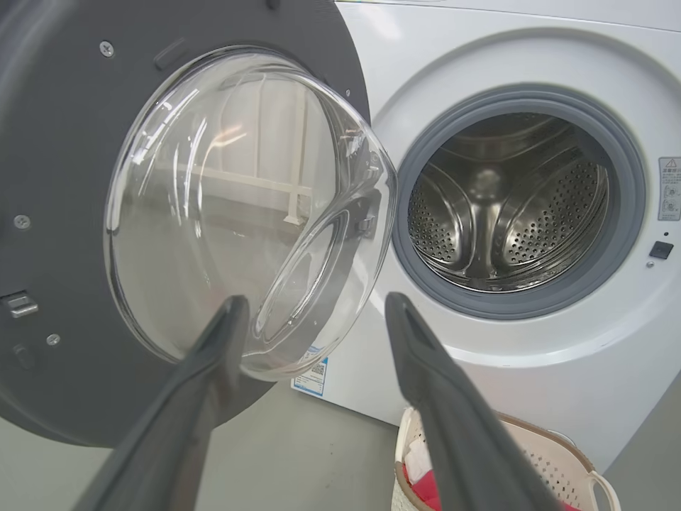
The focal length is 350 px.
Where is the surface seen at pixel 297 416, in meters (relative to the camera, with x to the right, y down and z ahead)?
(-0.084, 0.318, 0.662)

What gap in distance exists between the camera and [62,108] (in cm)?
16.3

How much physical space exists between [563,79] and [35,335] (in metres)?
0.580

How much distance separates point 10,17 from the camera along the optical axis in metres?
0.143

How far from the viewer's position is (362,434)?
0.658 m

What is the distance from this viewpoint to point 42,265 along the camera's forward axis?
17.1 centimetres

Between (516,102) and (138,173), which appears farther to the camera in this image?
(516,102)

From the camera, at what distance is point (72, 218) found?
0.585ft

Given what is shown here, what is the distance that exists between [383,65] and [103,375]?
0.489 m

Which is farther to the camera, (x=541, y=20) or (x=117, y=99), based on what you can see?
(x=541, y=20)

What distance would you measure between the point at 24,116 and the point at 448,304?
0.569 m

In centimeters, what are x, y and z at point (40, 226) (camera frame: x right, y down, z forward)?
(-15.6, -1.6, 16.6)

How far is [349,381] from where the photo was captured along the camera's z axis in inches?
26.84

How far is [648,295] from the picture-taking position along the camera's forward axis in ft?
1.632

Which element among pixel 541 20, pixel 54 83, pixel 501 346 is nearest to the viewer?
pixel 54 83

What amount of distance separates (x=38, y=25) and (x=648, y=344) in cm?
70.6

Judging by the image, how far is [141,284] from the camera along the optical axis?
21.0cm

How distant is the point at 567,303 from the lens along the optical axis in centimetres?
53.3

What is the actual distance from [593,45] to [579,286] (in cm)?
31.4

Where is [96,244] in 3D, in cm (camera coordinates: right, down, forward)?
(-14.3, -0.7, 19.2)

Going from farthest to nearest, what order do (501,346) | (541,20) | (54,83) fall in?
(501,346) → (541,20) → (54,83)

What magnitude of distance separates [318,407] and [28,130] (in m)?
0.668
